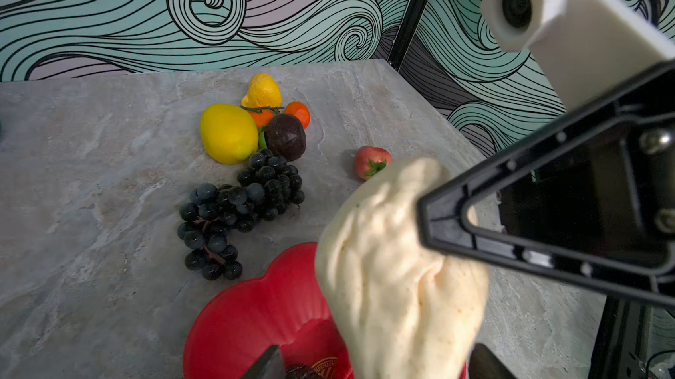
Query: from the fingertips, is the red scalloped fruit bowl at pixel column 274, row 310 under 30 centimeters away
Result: yep
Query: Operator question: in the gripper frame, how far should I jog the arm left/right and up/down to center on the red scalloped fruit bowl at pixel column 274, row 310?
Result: left 9.9 centimeters and down 11.9 centimeters
